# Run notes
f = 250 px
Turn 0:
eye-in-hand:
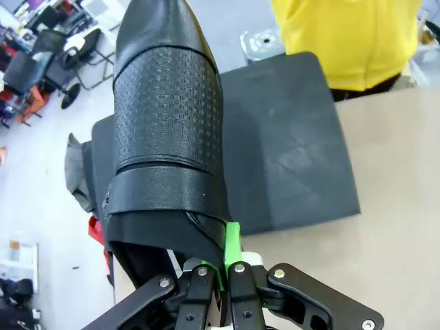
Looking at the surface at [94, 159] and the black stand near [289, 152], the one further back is the surface at [94, 159].
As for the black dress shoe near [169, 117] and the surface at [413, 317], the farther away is the surface at [413, 317].
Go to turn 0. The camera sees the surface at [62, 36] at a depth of 207.7 cm.
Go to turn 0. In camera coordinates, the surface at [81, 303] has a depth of 151.1 cm.
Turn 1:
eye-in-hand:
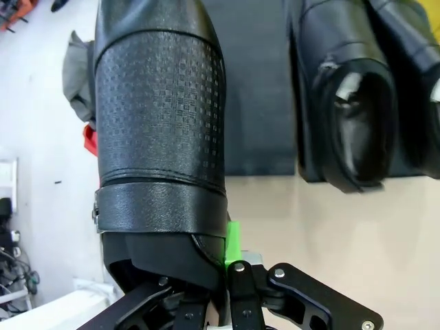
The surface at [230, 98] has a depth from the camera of 30.3 cm.
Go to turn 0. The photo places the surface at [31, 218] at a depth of 203.9 cm.
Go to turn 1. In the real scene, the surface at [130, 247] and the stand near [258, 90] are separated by 25.3 cm, point to point.
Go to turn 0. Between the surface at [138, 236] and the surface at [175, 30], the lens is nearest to the surface at [138, 236].
